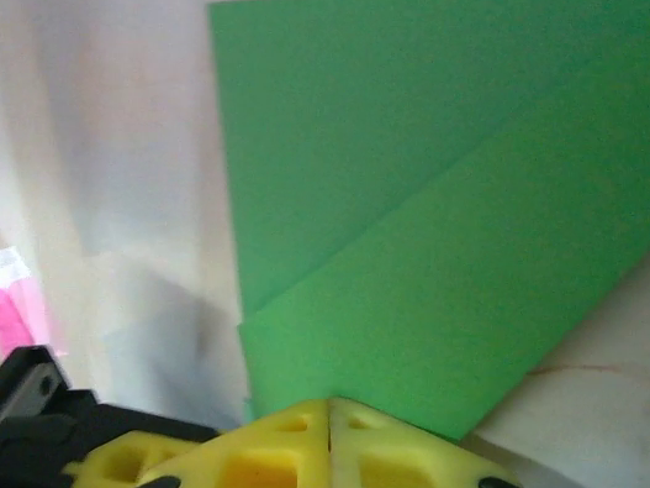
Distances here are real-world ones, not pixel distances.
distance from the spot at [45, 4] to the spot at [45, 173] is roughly 8.9 cm
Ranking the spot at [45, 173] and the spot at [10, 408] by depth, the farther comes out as the spot at [45, 173].
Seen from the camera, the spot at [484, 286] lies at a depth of 6.8 cm.
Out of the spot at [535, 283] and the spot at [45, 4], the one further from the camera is the spot at [45, 4].
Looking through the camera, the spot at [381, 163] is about 7.8 cm away.
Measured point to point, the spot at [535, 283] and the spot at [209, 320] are 10.4 cm apart.
